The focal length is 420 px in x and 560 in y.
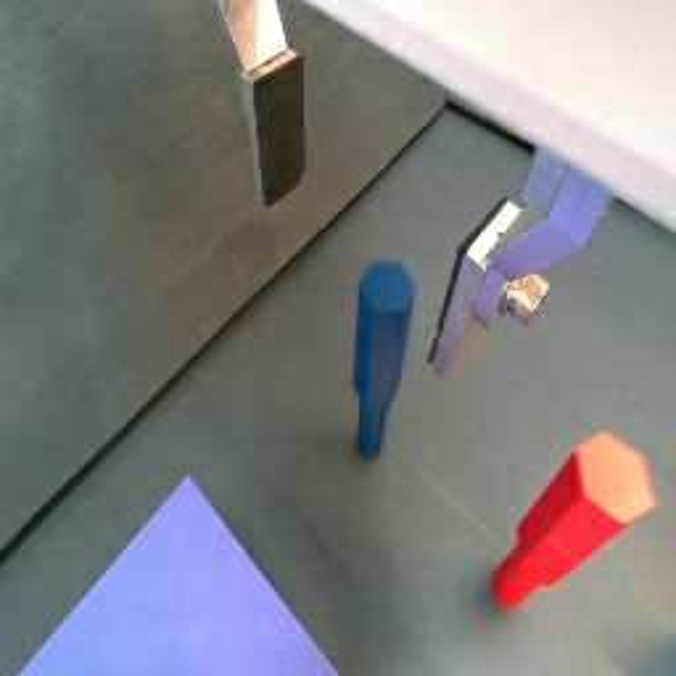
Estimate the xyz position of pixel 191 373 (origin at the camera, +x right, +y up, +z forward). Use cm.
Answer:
(-8.9, -1.6, 26.5)

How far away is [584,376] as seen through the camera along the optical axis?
10.26 inches

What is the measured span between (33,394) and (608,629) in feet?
0.979

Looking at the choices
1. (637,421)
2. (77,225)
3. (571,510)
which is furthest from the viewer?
(637,421)

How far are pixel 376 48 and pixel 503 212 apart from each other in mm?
286

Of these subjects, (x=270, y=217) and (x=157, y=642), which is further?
(x=270, y=217)

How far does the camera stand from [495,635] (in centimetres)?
19.3

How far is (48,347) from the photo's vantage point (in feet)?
0.711

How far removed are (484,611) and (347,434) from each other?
0.097 meters

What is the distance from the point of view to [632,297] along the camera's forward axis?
29.2cm

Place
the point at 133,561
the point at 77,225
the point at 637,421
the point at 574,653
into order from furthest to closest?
the point at 637,421
the point at 77,225
the point at 574,653
the point at 133,561

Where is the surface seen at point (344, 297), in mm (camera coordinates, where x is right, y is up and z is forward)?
(10, 23, 294)

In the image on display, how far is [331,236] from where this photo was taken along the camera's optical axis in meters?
0.324

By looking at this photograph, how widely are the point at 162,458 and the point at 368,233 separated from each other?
0.191m

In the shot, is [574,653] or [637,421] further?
[637,421]

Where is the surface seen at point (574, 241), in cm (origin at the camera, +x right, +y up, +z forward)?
(5.4, 1.6, 9.0)

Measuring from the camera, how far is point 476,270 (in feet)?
0.359

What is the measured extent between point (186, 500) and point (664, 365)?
11.52 inches

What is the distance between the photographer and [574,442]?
23.9 cm

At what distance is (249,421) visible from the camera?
9.76 inches

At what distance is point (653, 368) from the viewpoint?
26.3cm

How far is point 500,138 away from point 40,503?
41.0 cm

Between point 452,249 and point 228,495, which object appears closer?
point 228,495
